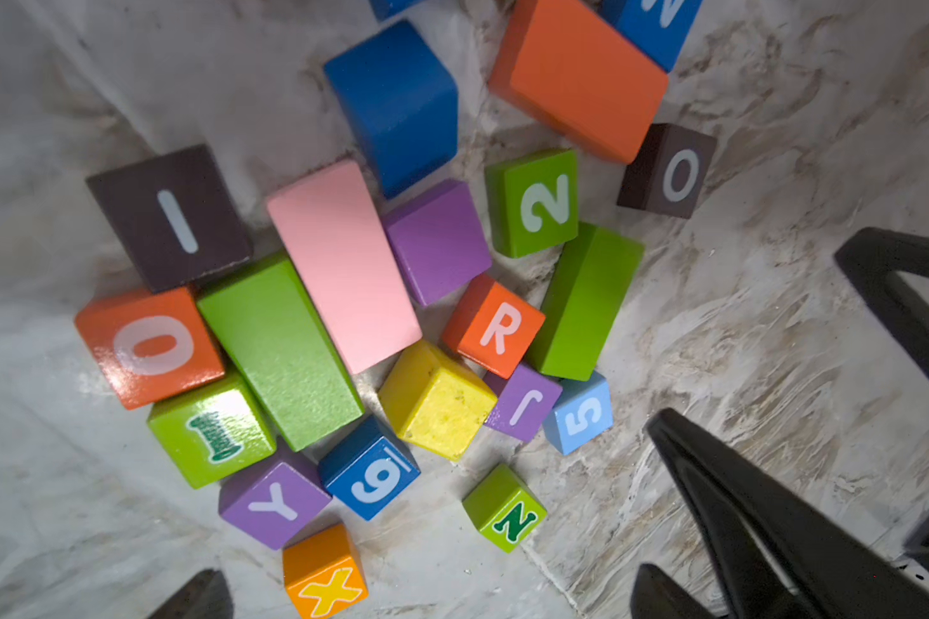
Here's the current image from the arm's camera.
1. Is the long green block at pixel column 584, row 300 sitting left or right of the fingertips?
The answer is right.
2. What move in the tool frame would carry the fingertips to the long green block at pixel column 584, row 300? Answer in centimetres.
Move 6.3 cm to the right, 2.4 cm up and 10.3 cm forward.
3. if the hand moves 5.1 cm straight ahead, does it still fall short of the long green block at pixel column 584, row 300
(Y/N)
Y
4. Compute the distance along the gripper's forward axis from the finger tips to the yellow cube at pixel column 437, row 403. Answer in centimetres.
6.2 cm or so.
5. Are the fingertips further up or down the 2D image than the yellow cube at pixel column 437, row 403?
In the 2D image, the fingertips appear further down.
